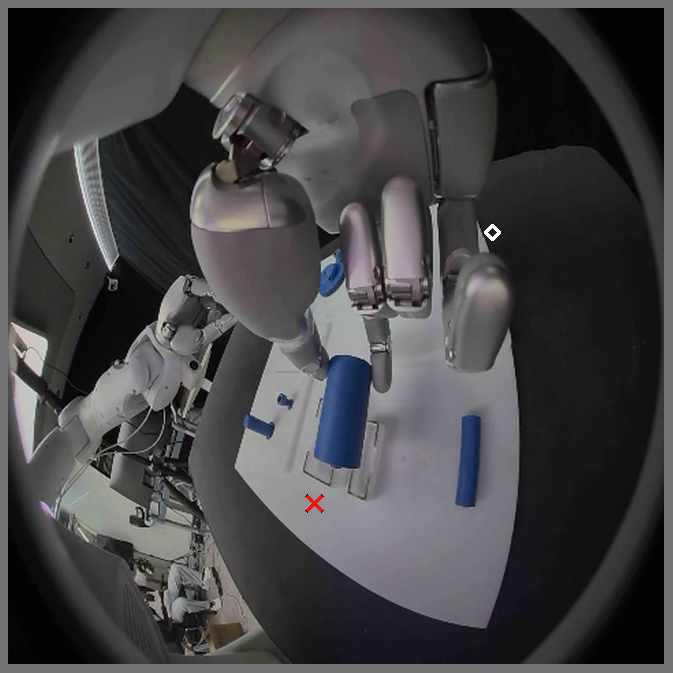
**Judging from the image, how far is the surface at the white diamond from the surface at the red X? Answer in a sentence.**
The distance of the surface at the white diamond from the surface at the red X is about 31.4 cm.

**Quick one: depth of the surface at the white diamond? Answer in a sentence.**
From where the picture was taken, the surface at the white diamond is about 15.8 cm away.

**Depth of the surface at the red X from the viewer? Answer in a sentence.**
The photo places the surface at the red X at a depth of 16.1 cm.

